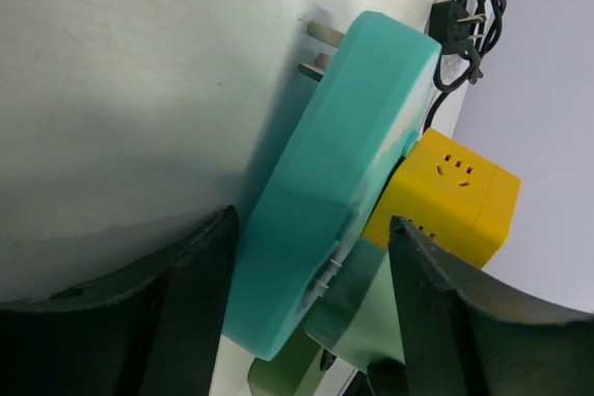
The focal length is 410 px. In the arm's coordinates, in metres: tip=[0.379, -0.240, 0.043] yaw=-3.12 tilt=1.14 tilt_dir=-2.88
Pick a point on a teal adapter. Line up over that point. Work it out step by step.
Teal adapter: pixel (332, 172)
Spot straight below the gripper: (314, 222)
Gap right in the image ≈ 0.003 m
Gap up in the image ≈ 0.023 m
Image right, in the arm's axes = (cos(yaw), sin(yaw)) = (cos(-3.12), sin(-3.12)) = (-1.000, -0.022)
Image up, in the arm's axes = (-sin(yaw), cos(yaw)) = (0.022, -1.000)
Move = gap right * image right + gap up * image up = 0.003 * (-1.000, -0.022) + 0.023 * (0.022, -1.000) = (-0.002, -0.023) m
Target = tip + move = (0.379, -0.240) + (-0.002, -0.023) = (0.377, -0.263) m
Length of the move = sqrt((-0.002)^2 + (-0.023)^2) = 0.023 m
Lined up to begin with (within 0.02 m)? 0.023 >= 0.02, so no
